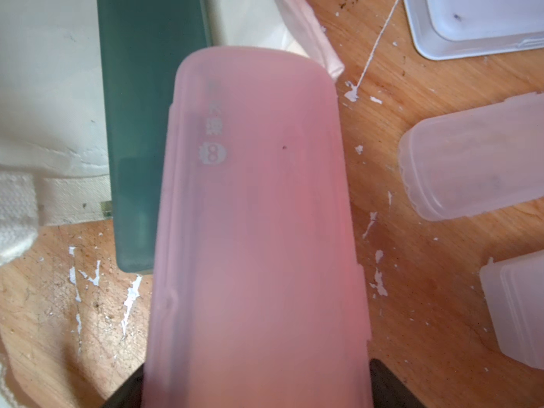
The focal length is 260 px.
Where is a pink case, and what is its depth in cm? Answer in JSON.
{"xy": [485, 158], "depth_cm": 20.0}
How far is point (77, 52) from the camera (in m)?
0.19
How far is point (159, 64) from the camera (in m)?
0.15
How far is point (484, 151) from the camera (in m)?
0.20
